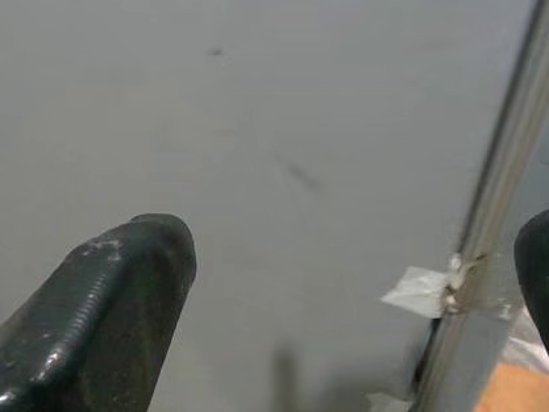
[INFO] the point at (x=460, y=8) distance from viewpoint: 21 cm
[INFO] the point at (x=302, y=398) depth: 43 cm
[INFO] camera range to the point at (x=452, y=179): 26 cm
